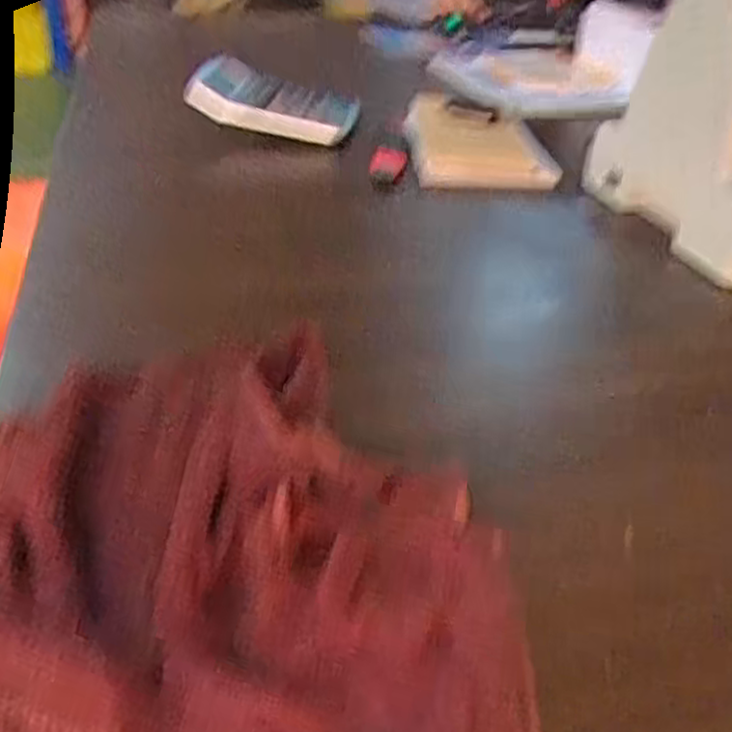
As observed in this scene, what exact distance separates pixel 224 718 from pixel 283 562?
6.2 cm

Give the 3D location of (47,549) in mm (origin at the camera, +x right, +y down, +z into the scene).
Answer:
(-121, 70, 288)

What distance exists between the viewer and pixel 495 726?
0.254 m

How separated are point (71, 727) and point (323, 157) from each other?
65.9cm

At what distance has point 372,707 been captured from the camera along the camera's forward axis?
25.3 centimetres

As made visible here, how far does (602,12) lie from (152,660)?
1.220 meters

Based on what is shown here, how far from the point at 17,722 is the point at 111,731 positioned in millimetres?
32

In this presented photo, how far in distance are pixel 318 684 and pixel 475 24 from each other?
1.441m

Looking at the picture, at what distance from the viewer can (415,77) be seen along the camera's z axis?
55.15 inches

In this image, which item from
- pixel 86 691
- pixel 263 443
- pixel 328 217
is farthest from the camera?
pixel 328 217

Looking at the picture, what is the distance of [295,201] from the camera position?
2.653 ft

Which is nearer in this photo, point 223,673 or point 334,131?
point 223,673

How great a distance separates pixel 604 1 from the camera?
3.784ft

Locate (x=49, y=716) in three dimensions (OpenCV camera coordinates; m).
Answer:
(-0.100, 0.110, 0.238)

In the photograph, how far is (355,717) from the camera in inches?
9.81

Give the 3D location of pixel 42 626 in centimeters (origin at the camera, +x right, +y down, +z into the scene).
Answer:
(-11.2, 9.0, 26.1)

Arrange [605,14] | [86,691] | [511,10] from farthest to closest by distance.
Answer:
[511,10] → [605,14] → [86,691]

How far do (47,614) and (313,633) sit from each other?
0.094 metres

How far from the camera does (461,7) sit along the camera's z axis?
1.424 metres

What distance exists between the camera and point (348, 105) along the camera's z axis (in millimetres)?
891

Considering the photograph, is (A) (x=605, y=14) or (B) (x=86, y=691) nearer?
(B) (x=86, y=691)

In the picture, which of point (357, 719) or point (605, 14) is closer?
point (357, 719)

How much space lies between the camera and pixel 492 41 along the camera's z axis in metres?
1.419
